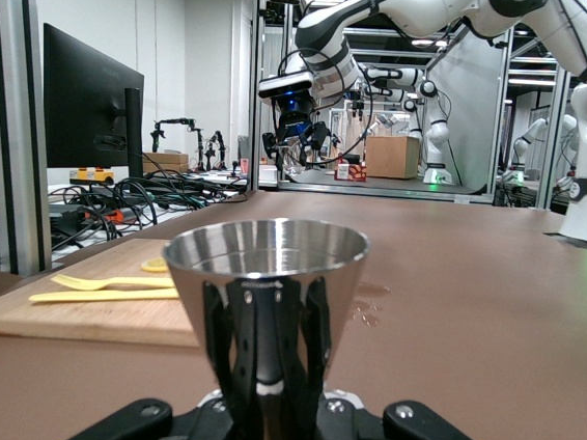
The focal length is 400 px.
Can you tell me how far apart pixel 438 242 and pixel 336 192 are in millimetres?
1385

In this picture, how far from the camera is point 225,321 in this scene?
0.08 meters

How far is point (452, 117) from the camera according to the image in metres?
2.85

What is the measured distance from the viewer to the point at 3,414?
0.26 metres

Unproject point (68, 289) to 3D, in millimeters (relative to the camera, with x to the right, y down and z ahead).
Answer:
(-236, 73, 431)

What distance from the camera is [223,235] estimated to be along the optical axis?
104 millimetres

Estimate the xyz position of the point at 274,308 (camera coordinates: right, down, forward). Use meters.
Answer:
(-0.004, 0.017, 0.076)

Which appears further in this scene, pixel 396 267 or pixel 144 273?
pixel 396 267

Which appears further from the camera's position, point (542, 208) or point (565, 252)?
point (542, 208)

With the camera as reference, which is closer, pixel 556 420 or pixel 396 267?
pixel 556 420

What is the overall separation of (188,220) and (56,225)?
1.056 ft

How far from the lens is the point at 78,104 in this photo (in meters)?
1.03

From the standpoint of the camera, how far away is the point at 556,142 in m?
1.43

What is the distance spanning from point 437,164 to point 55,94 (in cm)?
239.2

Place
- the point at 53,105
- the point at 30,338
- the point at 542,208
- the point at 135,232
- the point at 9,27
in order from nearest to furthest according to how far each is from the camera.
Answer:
the point at 30,338
the point at 9,27
the point at 135,232
the point at 53,105
the point at 542,208

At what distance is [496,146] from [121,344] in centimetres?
225.9

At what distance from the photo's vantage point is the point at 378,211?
1.28m

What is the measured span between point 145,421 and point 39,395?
227 mm

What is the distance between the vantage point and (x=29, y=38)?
47.0 centimetres

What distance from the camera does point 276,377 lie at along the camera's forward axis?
0.270ft

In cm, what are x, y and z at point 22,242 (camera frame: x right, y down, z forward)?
(-32.2, 2.7, 49.0)

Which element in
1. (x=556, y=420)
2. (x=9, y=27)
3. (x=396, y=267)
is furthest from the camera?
(x=396, y=267)

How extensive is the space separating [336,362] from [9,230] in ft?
1.36
